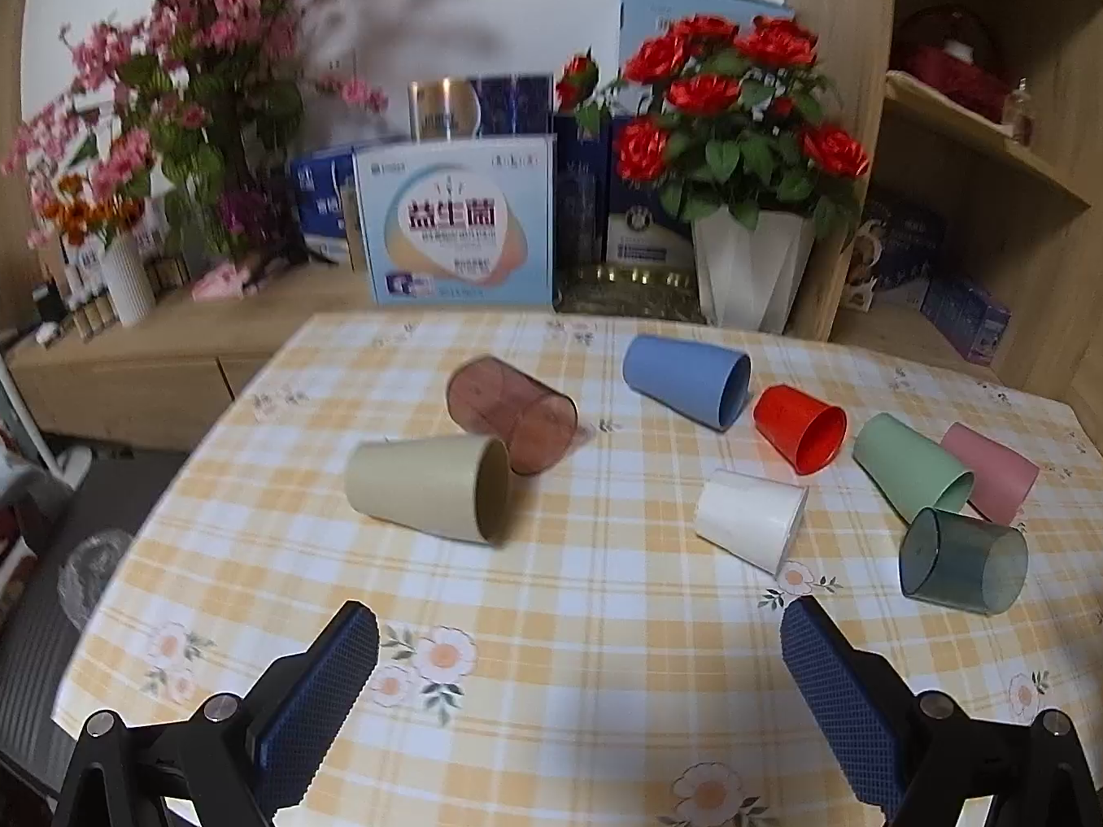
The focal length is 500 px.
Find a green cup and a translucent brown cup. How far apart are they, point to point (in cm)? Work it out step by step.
Green cup: at (912, 473), depth: about 33.6 cm
Translucent brown cup: at (512, 414), depth: about 35.2 cm
Offset in the image plane: about 31.7 cm
Depth offset = 35.2 - 33.6 = 1.6 cm
Straight-line distance = sqrt(offset in the image plane^2 + depth offset^2) = sqrt(31.7^2 + 1.6^2) = 31.7 cm
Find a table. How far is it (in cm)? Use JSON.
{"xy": [597, 732], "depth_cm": 24.4}
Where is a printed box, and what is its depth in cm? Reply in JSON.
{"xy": [463, 231], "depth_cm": 60.6}
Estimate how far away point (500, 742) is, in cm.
23.7
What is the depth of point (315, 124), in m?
0.723
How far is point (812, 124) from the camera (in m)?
0.351
